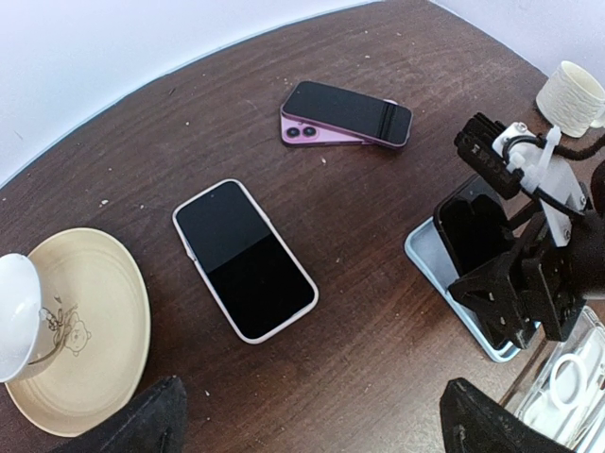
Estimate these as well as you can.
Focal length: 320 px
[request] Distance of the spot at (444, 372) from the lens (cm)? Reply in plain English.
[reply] The depth of the spot at (444, 372) is 23.7 centimeters.
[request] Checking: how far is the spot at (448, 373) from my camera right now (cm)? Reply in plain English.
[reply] The spot at (448, 373) sits 23.7 centimeters from the camera.
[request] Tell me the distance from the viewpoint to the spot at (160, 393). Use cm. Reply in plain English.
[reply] The distance from the camera to the spot at (160, 393) is 7.9 centimeters.
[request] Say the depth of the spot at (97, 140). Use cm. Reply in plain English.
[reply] The z-distance from the camera to the spot at (97, 140) is 35.3 centimeters.
